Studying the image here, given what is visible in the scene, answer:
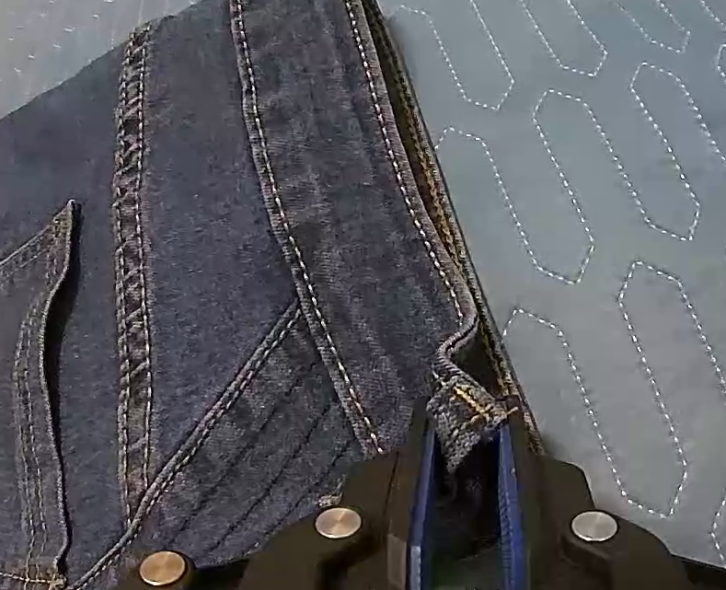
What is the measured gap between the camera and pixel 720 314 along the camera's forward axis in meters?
0.14

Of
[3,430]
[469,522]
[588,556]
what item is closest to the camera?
[588,556]

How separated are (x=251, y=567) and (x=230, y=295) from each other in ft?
0.37

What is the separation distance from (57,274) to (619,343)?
0.694ft

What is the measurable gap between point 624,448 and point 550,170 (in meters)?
0.09

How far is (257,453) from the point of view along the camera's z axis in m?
0.16

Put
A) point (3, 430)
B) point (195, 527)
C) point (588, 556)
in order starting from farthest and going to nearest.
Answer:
point (3, 430), point (195, 527), point (588, 556)

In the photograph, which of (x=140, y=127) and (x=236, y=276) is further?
(x=140, y=127)

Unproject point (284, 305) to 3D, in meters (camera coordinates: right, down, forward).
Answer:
(-0.024, 0.003, 0.168)

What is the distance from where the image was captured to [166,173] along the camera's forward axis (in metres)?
0.20

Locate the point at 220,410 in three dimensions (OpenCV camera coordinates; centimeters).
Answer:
(-4.4, 3.5, 16.3)

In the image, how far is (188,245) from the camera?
0.19 metres

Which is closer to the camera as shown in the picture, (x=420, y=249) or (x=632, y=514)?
(x=632, y=514)

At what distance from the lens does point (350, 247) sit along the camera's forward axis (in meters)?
0.17

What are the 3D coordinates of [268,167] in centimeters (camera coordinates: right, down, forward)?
(-3.3, -4.2, 18.4)

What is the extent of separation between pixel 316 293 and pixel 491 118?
0.297 feet

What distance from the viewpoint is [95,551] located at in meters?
0.16

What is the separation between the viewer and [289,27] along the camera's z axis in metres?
0.20

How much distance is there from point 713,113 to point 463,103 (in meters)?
0.09

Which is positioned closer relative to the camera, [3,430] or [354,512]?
[354,512]

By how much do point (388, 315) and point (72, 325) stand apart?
13.1 cm

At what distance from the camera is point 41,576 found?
0.16m

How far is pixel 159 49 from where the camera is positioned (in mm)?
226
